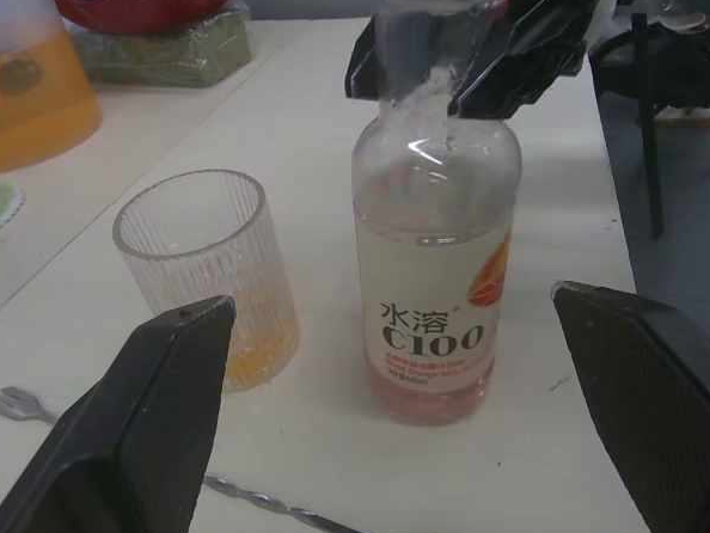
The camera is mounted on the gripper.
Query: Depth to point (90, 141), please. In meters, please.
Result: 0.482
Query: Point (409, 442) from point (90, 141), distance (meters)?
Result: 0.453
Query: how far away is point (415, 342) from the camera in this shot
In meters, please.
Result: 0.187
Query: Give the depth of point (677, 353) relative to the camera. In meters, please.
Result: 0.066
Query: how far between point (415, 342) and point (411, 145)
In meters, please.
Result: 0.078
